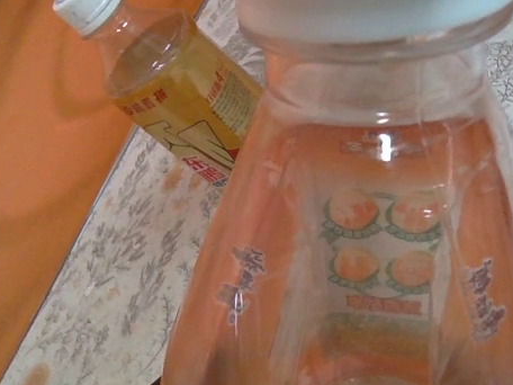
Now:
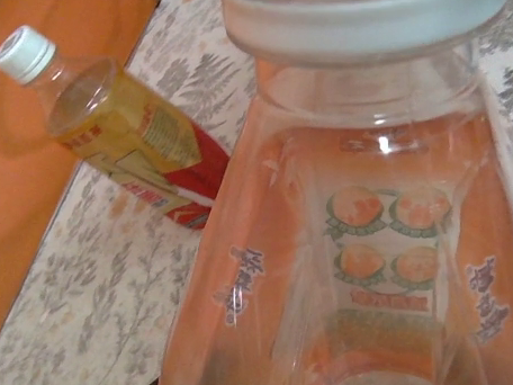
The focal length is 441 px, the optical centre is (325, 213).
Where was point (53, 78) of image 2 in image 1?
[117, 30]
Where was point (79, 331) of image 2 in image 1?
[124, 310]
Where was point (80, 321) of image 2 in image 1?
[125, 299]
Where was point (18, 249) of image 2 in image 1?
[68, 214]
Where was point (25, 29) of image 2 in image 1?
out of view
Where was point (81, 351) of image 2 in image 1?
[125, 333]
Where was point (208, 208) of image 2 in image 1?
hidden
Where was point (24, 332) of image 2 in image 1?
[69, 303]
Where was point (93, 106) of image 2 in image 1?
[160, 66]
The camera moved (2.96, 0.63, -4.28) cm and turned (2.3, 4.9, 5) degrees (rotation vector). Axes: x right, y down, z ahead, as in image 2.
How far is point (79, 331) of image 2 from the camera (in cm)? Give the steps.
Same point in image 1: (124, 310)
Lens distortion: small
Without the rotation = (124, 310) rotated by (-2.3, -4.9, -5) degrees = (85, 353)
Disparity in y = 353 − 331 = 22 px
Pixels from centre = 353 − 213 = 140 px
Depth = (focal length × move down − pixels from centre × move ahead) ÷ disparity = (441 × 0.63 − 140 × (-4.28)) ÷ 22 = (277.83 − (-599.2)) ÷ 22 = 877.03 ÷ 22 = 39.9 cm
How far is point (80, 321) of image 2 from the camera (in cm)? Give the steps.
Same point in image 1: (125, 299)
Lens distortion: small
Without the rotation = (125, 299) rotated by (-2.3, -4.9, -5) degrees = (85, 342)
Disparity in y = 342 − 321 = 21 px
Pixels from centre = 342 − 213 = 129 px
Depth = (focal length × move down − pixels from centre × move ahead) ÷ disparity = (441 × 0.63 − 129 × (-4.28)) ÷ 21 = (277.83 − (-552.12)) ÷ 21 = 829.95 ÷ 21 = 39.5 cm
